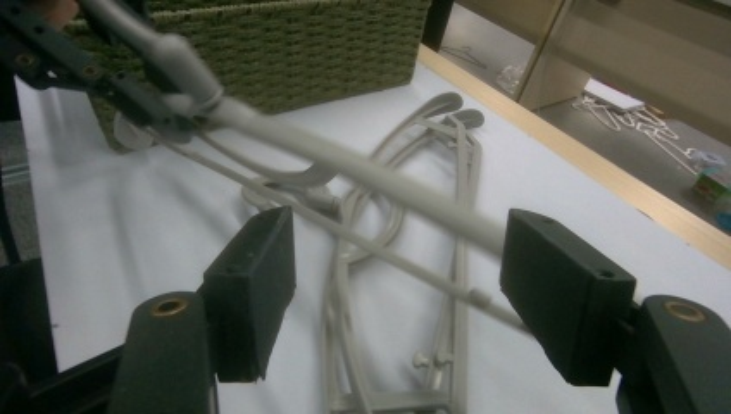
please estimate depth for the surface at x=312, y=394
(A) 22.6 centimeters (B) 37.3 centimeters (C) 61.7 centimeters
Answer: (A)
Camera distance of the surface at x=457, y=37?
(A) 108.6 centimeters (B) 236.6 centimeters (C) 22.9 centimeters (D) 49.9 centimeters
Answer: (B)
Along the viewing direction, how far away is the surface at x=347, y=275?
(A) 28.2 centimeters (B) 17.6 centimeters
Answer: (A)
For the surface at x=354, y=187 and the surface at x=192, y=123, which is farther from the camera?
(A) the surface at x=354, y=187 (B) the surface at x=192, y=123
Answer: (A)
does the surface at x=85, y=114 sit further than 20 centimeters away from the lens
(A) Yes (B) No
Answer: (A)
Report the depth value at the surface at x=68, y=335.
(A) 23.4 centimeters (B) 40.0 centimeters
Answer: (A)
